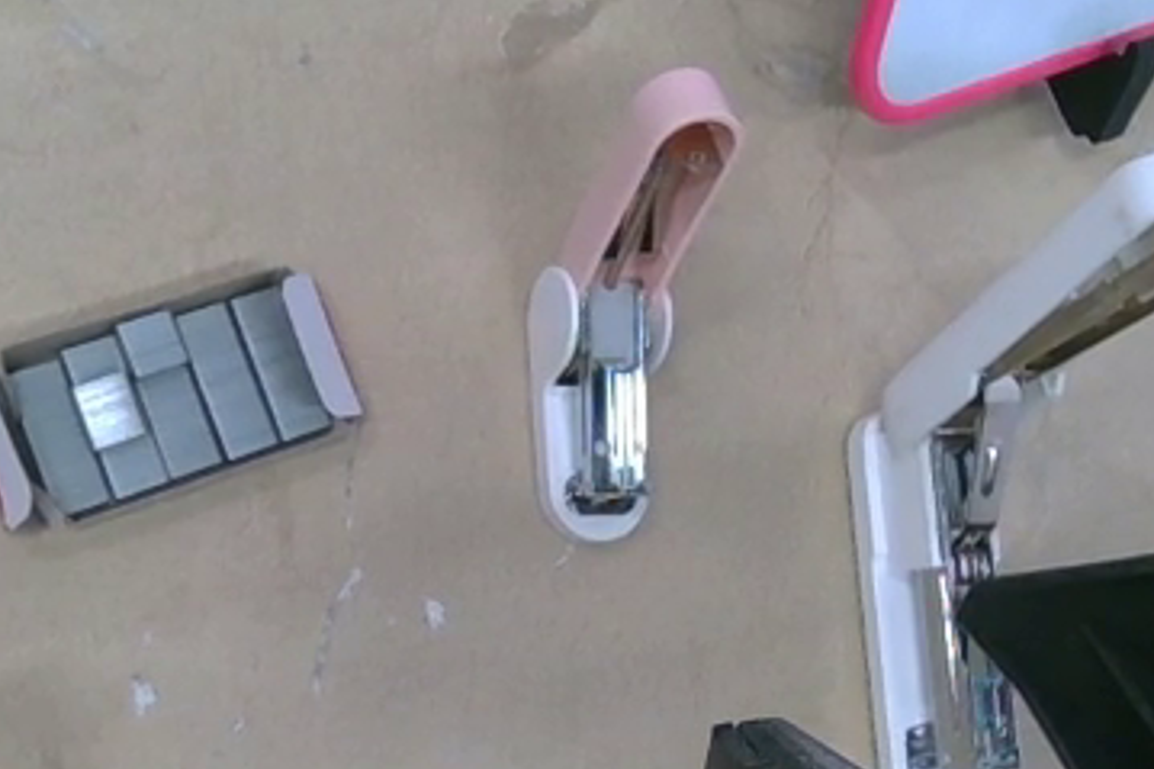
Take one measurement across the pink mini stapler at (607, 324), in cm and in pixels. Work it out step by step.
Real span ≈ 10.8 cm
Edge pixels: (556, 527), (672, 71)
Span in the image = √((672 - 556)² + (527 - 71)²) = 471 px
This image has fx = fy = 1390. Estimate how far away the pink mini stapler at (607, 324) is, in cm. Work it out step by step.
Depth = focal length · real span / span in the image = 1390 · 10.8 / 471 = 31.9 cm
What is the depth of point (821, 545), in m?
0.37
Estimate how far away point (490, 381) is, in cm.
34.2
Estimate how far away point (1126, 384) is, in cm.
41.0
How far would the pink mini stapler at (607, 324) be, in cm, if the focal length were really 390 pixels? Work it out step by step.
Depth = focal length · real span / span in the image = 390 · 10.8 / 471 = 8.9 cm
